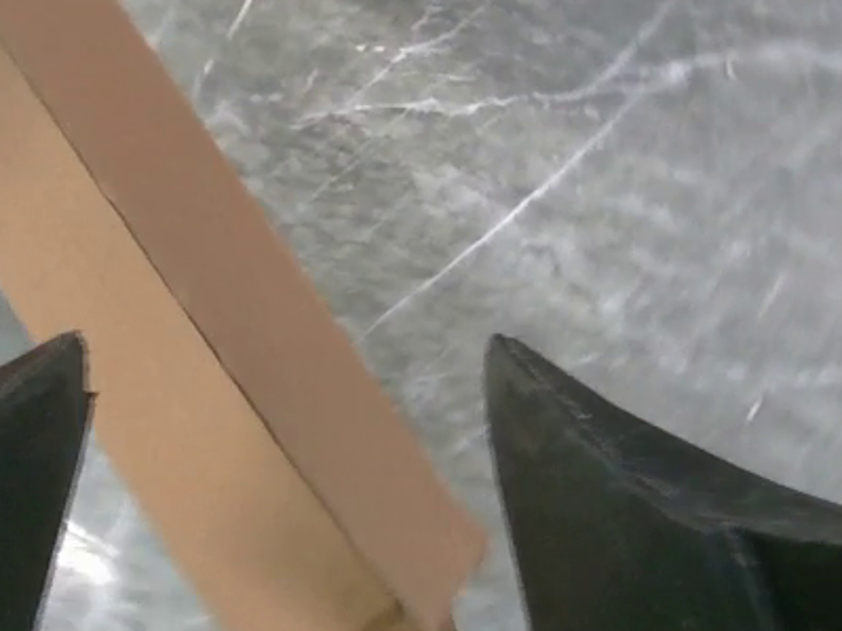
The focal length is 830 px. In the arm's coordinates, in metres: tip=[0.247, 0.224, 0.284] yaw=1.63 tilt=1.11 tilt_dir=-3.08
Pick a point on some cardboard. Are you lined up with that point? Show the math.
Cardboard: at (281, 480)
Going straight down, the gripper lands at: (297, 388)
Offset right in the image ≈ -0.005 m
Offset up in the image ≈ -0.024 m
Image right, in the arm's axes = (cos(yaw), sin(yaw)) = (cos(1.63), sin(1.63)) = (-0.059, 0.998)
Image up, in the arm's axes = (-sin(yaw), cos(yaw)) = (-0.998, -0.059)
Move = offset right × image right + offset up × image up = -0.005 × (-0.059, 0.998) + (-0.024) × (-0.998, -0.059) = (0.024, -0.004) m
Target = tip + move = (0.247, 0.224) + (0.024, -0.004) = (0.271, 0.220) m
Distance to move = √(0.024² + (-0.004)²) = 0.024 m
Lined up (within 0.02 m)? 0.024 ≥ 0.02, so no
